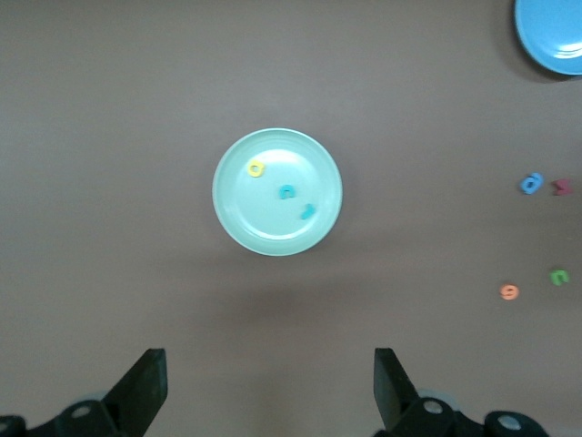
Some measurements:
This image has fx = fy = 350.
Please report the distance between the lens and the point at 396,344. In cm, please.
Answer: Approximately 61 centimetres
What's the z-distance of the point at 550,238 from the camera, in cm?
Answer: Approximately 59 centimetres
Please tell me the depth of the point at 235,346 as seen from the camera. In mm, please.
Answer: Approximately 604 millimetres
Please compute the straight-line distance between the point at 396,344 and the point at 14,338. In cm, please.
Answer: Approximately 66 centimetres
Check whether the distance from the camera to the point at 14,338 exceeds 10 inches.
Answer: Yes
